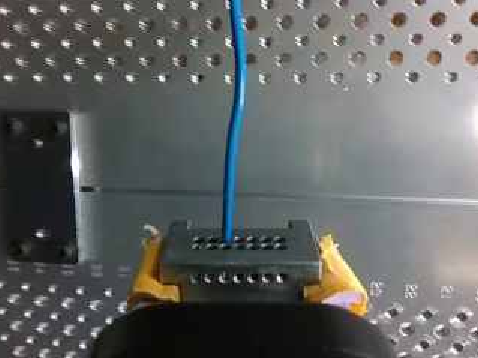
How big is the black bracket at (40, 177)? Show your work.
True span ≈ 9.7 cm
Edge pixels: (39, 112), (42, 260)
Span in pixels = √((42 − 39)² + (260 − 112)²) = 148 px
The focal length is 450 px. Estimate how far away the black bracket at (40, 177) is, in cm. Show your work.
Depth = focal length × true span ÷ span in pixels = 450 × 9.7 ÷ 148 = 29.5 cm
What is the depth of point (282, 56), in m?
0.257
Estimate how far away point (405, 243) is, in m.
0.266
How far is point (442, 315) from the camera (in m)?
0.271
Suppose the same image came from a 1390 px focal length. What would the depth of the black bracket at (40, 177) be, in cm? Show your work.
Depth = focal length × true span ÷ span in pixels = 1390 × 9.7 ÷ 148 = 91.1 cm
